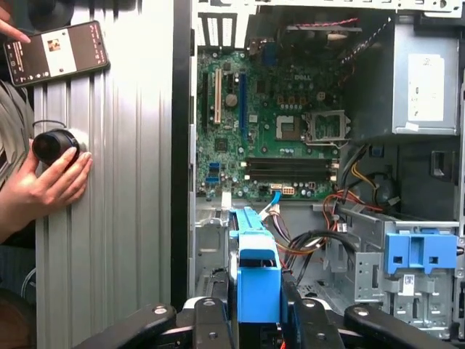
How long does the white label measure from end to end in mm? Reply in plain English.

It comes to about 79 mm.

Quick check: width of the white label in mm? Reply in plain English.

I'd estimate 42 mm.

From the white label at [426, 87], how far is the power supply at [374, 81] in mm? Reply in plain English.

approx 64 mm

